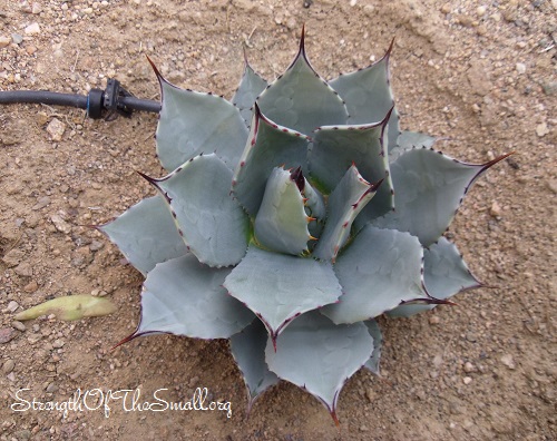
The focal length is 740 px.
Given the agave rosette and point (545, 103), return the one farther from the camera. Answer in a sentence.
Given the agave rosette and point (545, 103), the farther one from the lens is point (545, 103).
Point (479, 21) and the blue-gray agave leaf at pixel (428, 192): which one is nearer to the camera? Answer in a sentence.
Between point (479, 21) and the blue-gray agave leaf at pixel (428, 192), the lens is nearest to the blue-gray agave leaf at pixel (428, 192).
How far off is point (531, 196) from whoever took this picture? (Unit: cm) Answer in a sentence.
In this image, the depth of point (531, 196) is roughly 88.9 cm.
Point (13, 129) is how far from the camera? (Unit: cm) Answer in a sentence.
Point (13, 129) lies at roughly 94.0 cm from the camera.
